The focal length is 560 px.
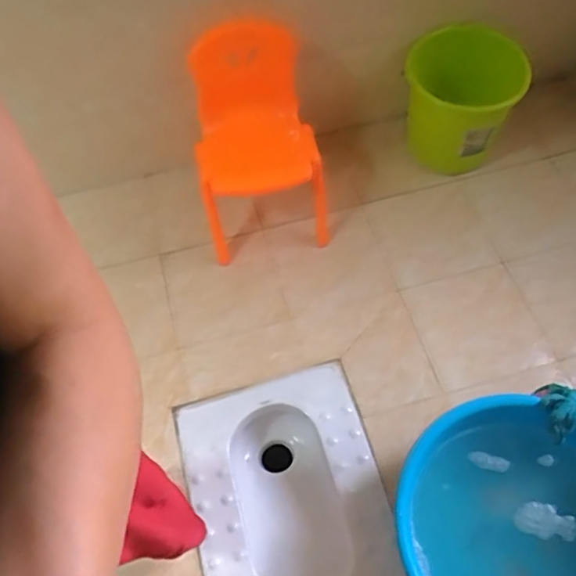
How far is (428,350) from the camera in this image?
1.418 metres

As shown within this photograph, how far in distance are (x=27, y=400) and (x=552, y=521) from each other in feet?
3.691

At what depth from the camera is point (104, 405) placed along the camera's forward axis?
297 millimetres

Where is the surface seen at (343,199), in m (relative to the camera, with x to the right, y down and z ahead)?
(0.165, -0.259, 1.653)

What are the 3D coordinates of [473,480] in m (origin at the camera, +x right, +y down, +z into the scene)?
(0.382, 0.397, 1.160)

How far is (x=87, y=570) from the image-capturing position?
0.244 metres

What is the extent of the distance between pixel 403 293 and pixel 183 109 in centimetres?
73.9

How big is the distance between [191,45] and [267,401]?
85.4 cm

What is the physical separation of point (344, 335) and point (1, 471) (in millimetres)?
1208

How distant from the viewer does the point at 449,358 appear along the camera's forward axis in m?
1.403

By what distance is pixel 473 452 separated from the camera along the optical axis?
3.836 feet

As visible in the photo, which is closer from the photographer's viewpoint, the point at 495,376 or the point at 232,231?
the point at 495,376

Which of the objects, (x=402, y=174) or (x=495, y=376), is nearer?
(x=495, y=376)

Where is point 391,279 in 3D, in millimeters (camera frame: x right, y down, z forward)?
(283, -25, 1531)

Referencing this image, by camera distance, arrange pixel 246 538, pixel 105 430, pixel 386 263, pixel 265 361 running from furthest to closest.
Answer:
1. pixel 386 263
2. pixel 265 361
3. pixel 246 538
4. pixel 105 430

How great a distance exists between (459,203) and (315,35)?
2.024 ft

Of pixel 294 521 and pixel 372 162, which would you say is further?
pixel 372 162

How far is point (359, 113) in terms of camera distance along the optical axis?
158.0cm

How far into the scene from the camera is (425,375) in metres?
1.369

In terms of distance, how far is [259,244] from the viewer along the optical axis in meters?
1.579

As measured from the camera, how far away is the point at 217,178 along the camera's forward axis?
144.6cm

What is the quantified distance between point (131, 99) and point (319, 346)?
0.783 metres

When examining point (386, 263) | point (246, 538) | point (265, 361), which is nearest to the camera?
point (246, 538)
